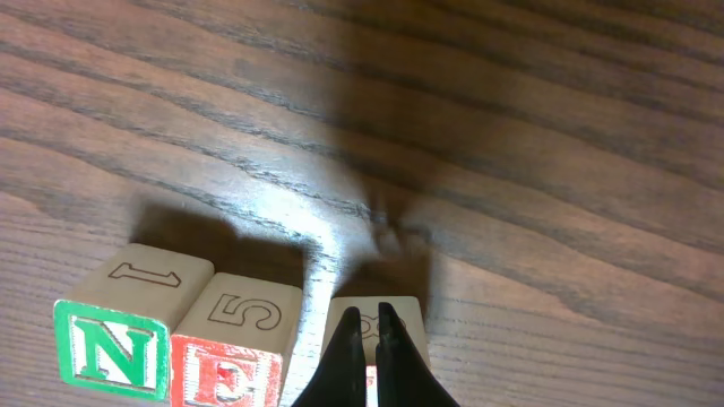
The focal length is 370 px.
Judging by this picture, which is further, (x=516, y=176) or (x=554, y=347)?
(x=554, y=347)

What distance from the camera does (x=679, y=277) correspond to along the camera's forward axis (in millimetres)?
117

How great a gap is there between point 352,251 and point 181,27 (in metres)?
0.08

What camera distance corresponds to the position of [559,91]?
0.10 meters

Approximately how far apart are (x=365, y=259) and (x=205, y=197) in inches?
2.12

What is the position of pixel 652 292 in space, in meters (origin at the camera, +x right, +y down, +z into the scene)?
(0.097, 0.030, 0.120)

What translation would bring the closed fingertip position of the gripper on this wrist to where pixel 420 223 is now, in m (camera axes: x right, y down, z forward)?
(0.019, -0.028, 0.019)

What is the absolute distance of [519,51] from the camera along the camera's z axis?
9.5cm

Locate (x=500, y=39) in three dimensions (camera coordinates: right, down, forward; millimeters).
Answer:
(37, -42, 94)

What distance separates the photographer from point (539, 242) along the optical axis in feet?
0.38

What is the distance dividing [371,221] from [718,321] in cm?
12.3

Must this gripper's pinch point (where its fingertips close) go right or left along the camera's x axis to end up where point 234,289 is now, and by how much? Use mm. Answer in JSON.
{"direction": "left", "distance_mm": 38}

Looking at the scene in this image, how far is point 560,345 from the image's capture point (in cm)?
12.9

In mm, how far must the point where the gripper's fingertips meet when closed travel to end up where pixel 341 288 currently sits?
30

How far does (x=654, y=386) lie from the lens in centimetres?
13.4

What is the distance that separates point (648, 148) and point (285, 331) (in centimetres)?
11.5

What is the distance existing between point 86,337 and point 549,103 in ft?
0.46

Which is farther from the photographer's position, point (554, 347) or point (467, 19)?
point (554, 347)

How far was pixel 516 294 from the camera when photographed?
0.12 metres

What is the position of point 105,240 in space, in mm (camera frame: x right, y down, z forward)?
(-83, 13, 120)

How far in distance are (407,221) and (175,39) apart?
0.08m

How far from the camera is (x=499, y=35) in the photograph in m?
0.09

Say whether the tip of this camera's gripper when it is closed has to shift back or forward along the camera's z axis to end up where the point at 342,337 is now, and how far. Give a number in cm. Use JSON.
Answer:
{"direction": "back", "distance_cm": 1.9}

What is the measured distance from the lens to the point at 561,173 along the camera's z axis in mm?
106

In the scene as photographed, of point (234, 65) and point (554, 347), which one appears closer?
point (234, 65)
